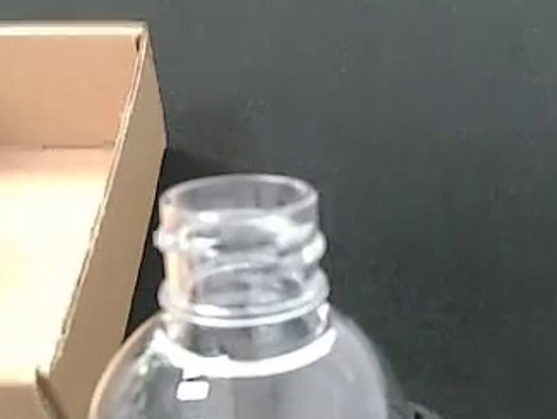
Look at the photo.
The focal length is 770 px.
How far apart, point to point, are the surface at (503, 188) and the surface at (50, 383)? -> 19.2 cm.
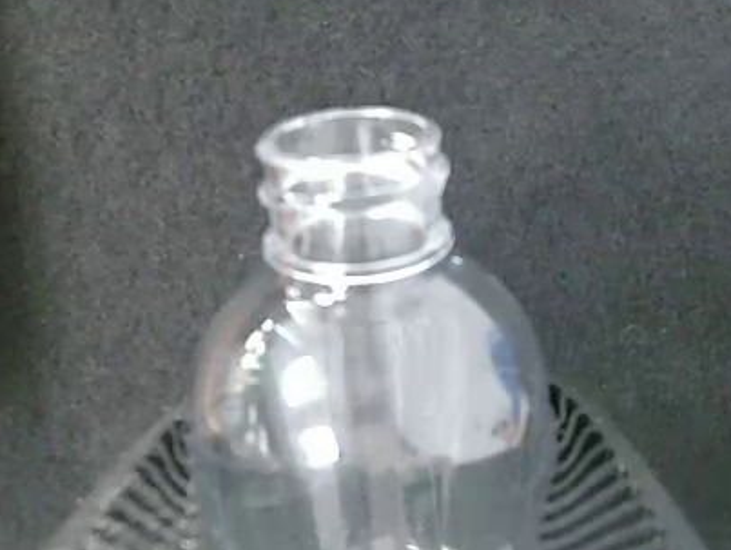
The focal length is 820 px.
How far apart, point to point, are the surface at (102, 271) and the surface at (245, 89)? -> 5.4 cm.
